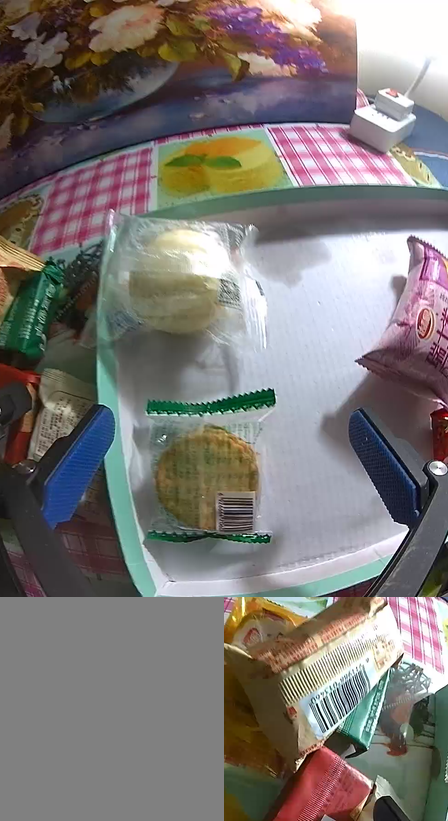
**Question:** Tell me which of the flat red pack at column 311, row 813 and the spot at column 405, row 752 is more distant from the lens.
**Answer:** The spot at column 405, row 752.

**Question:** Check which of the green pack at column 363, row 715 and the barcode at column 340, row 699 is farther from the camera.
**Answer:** The green pack is further away.

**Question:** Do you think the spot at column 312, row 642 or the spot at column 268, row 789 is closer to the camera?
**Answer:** I'd say the spot at column 312, row 642.

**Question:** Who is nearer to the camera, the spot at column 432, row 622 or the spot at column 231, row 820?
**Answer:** It's the spot at column 231, row 820.

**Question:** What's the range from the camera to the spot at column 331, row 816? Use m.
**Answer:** Approximately 0.109 metres.

